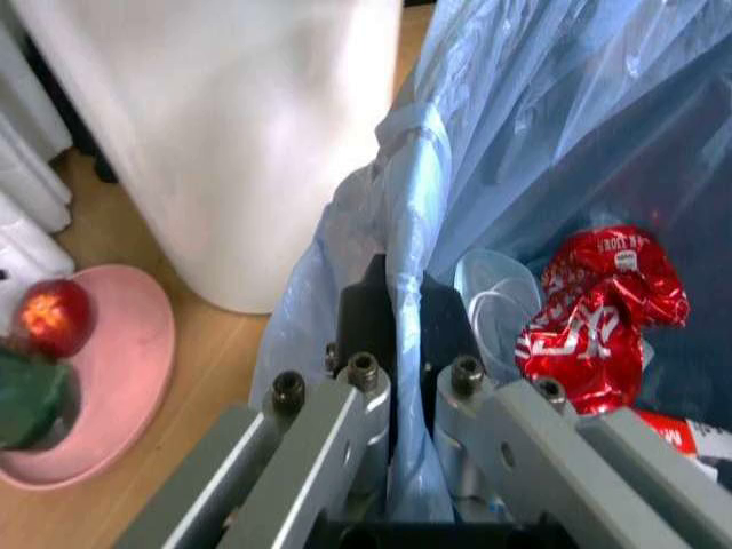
How much extra distance from the camera does the spot at pixel (166, 464) have compared with the spot at pixel (177, 160)?
1) 0.148 m
2) 0.060 m
3) 0.095 m
4) 0.232 m
-> 3) 0.095 m
In terms of distance to the camera, which is greater: the spot at pixel (327, 172) or the spot at pixel (681, 65)?
1) the spot at pixel (327, 172)
2) the spot at pixel (681, 65)
-> 1) the spot at pixel (327, 172)
What's the z-distance of the spot at pixel (379, 363) from the camera?
1) 0.187 m
2) 0.101 m
-> 2) 0.101 m
Kindly provide the distance between the spot at pixel (499, 233) and the spot at pixel (327, 172).
1) 0.174 m
2) 0.115 m
-> 1) 0.174 m
Which of these two is further from the camera: the spot at pixel (499, 233), the spot at pixel (572, 68)?
1) the spot at pixel (499, 233)
2) the spot at pixel (572, 68)
-> 1) the spot at pixel (499, 233)
I'd like to know the distance between the spot at pixel (177, 160) and the spot at pixel (379, 363).
1) 0.417 m
2) 0.133 m
3) 0.285 m
4) 0.195 m
-> 3) 0.285 m
